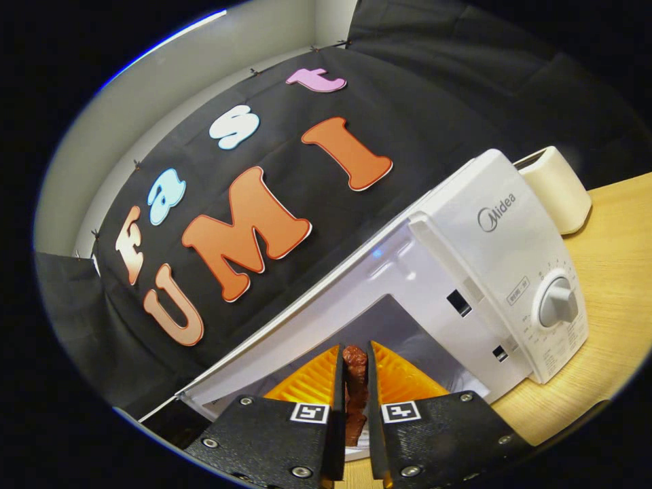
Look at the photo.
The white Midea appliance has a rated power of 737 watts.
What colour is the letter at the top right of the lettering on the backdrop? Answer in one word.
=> Pink
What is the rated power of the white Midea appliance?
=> The white Midea appliance is rated at 737 watts.
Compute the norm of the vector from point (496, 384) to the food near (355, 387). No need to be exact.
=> About 6 in.
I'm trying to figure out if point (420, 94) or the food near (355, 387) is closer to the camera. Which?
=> The food near (355, 387).
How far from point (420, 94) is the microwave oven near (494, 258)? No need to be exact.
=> About 33 in.
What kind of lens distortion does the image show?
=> Curved, fisheye-style distortion
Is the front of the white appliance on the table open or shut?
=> It is open.
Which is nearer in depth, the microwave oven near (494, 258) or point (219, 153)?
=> The microwave oven near (494, 258).
